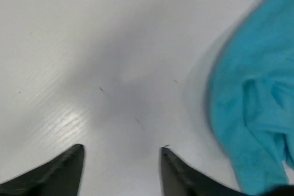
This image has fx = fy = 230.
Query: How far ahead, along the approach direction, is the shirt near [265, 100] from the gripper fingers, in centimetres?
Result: 12.5 centimetres.
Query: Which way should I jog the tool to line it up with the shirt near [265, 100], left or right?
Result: Right, that's it.
